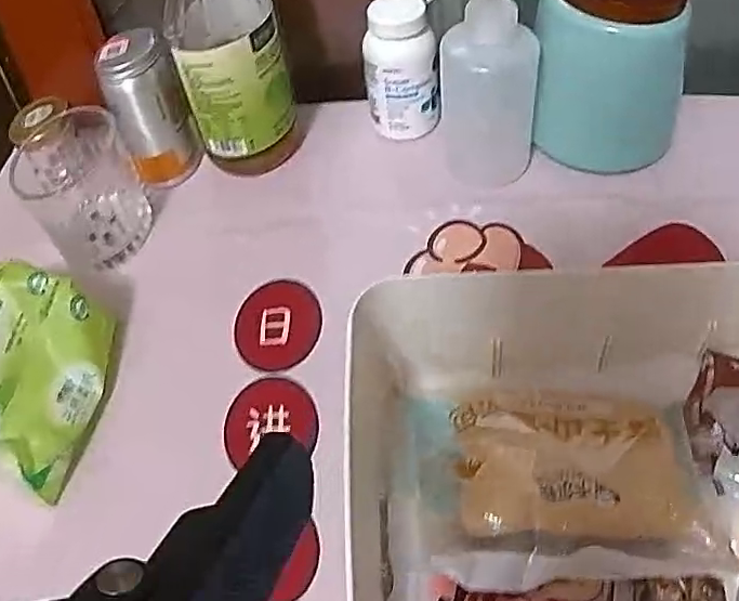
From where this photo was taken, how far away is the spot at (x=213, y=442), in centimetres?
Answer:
36.3 centimetres from the camera.
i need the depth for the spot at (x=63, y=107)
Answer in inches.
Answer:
Maybe 17.5 inches.
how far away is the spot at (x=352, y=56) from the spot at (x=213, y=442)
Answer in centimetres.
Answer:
roughly 31.6 centimetres
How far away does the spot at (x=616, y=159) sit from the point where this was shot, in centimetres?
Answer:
That's 41.9 centimetres.
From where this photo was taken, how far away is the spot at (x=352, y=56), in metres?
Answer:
Around 0.510 metres.
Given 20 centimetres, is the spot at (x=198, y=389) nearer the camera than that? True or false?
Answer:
False.
